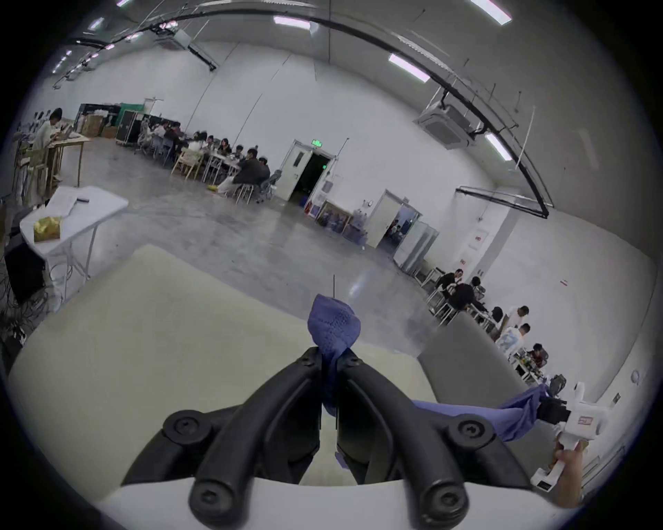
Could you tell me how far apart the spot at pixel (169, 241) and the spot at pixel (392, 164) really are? 6.68 m
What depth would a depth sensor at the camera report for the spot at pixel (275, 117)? 5.18 m
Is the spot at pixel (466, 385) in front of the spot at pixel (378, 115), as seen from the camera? Yes
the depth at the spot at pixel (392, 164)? 6.01 m
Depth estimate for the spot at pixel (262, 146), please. 5.57 m
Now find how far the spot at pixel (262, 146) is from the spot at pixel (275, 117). 1.14 m
